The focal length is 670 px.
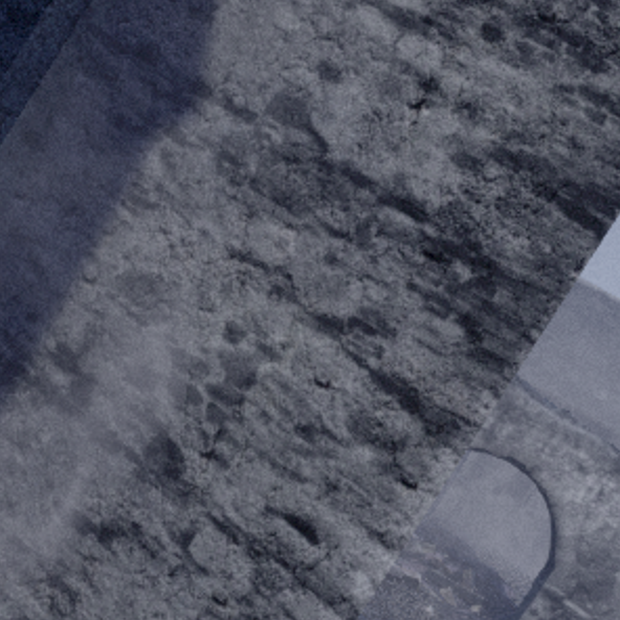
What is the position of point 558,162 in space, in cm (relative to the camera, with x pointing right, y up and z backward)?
(101, 57, -297)

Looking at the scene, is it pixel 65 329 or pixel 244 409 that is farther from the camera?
pixel 65 329

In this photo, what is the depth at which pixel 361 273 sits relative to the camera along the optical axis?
3009mm

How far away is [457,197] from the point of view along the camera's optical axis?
3006mm

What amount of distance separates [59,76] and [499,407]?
30.7 feet

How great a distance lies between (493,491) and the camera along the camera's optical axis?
92.3ft

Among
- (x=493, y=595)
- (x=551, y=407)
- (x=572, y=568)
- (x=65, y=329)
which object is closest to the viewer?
(x=65, y=329)

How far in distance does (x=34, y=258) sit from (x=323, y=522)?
6.20 ft

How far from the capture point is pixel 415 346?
291 centimetres

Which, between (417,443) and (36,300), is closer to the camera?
(417,443)

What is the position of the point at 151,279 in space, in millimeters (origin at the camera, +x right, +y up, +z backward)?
(-745, 121, -3170)

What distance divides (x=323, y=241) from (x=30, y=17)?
1.56 meters

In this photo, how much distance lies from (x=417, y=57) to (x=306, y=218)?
0.83m

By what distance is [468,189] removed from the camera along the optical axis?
9.86 feet

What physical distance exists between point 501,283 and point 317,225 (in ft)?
2.73

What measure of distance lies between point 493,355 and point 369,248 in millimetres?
701

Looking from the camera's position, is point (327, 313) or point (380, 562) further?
point (327, 313)

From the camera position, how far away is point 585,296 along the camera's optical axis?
3289 centimetres

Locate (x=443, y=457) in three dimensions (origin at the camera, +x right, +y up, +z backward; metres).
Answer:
(0.56, -0.64, -2.79)

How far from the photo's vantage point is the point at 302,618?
108 inches

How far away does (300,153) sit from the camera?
317cm

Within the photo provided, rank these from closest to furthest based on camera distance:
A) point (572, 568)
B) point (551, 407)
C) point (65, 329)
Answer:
point (65, 329)
point (572, 568)
point (551, 407)

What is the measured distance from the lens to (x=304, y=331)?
9.84ft
